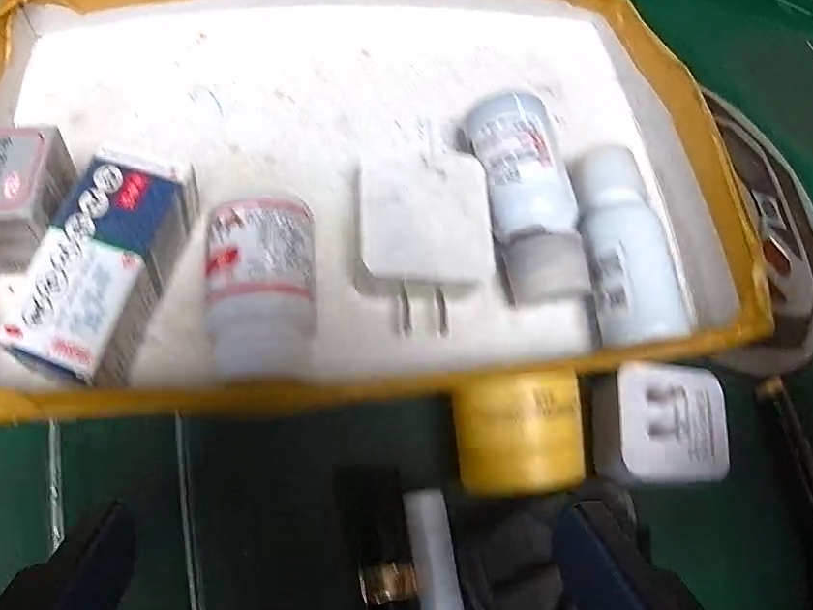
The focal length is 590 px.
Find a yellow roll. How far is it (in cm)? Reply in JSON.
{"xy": [519, 427], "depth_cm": 16.0}
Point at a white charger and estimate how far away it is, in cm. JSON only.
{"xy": [658, 418], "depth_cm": 18.2}
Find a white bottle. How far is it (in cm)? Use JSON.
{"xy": [637, 291], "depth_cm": 18.7}
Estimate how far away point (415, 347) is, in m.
0.198
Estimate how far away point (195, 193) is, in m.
0.195
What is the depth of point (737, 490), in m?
0.202
